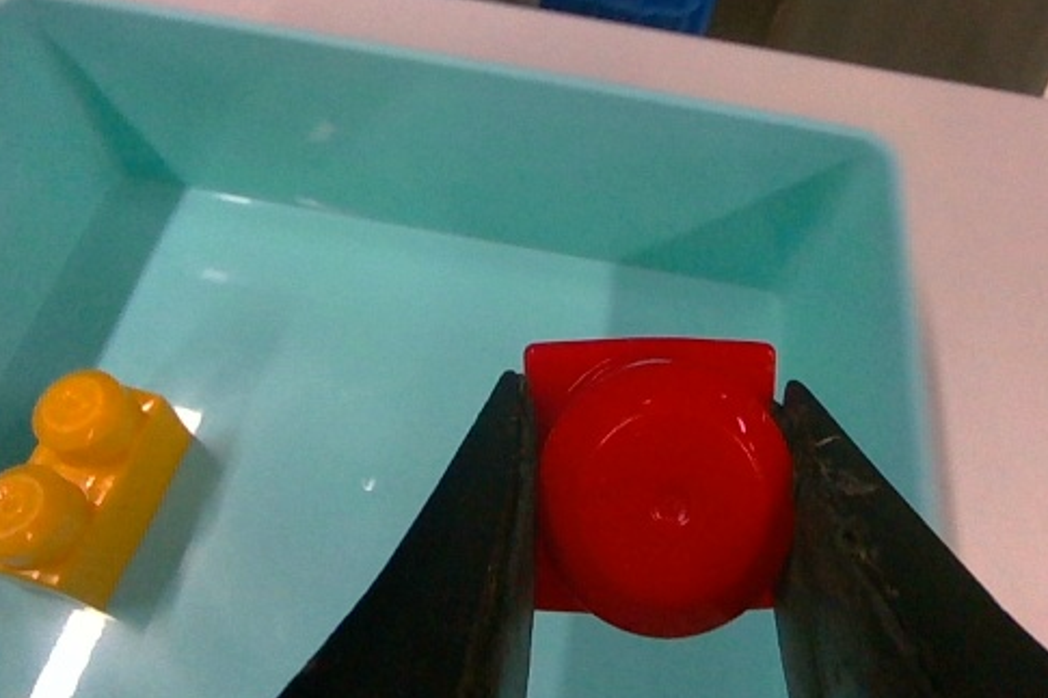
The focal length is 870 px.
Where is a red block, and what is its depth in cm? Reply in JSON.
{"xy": [660, 493], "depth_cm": 8.3}
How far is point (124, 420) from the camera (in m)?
0.265
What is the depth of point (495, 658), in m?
0.072
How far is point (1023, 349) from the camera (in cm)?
37.4
